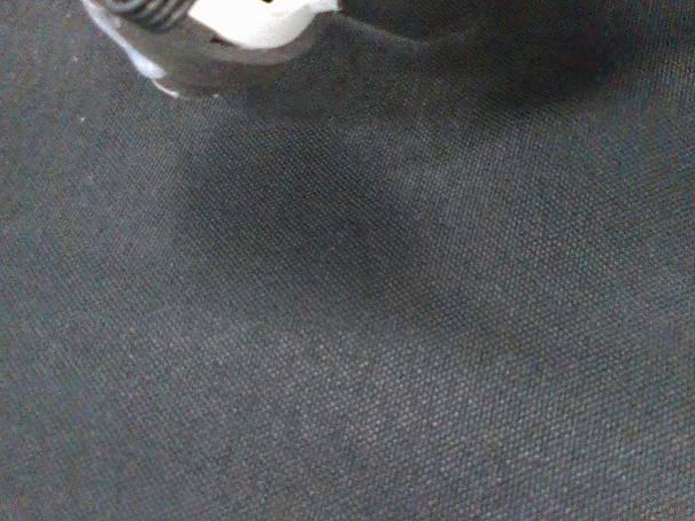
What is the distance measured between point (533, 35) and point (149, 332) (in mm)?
89

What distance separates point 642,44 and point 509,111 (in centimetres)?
2.9

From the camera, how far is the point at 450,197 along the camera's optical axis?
0.12m

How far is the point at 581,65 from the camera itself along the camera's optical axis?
0.13 m

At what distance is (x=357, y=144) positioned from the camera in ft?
0.42

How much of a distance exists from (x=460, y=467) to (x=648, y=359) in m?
0.03

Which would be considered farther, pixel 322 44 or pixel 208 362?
pixel 322 44

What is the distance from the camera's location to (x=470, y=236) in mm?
117

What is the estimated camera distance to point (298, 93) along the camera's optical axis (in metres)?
0.13

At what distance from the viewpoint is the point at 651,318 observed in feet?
0.36

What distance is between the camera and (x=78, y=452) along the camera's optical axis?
0.356 feet

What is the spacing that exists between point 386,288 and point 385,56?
0.05 meters

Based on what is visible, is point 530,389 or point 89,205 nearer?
point 530,389

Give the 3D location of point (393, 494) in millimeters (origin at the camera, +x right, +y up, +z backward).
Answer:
(7, -34, -102)

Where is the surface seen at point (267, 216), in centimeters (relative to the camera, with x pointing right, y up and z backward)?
(-1.4, 0.8, -12.2)

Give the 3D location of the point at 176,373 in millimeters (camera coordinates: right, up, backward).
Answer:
(-27, -18, -112)

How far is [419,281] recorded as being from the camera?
11.5 centimetres

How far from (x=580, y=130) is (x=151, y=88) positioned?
0.08m

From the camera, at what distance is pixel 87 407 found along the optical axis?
111mm
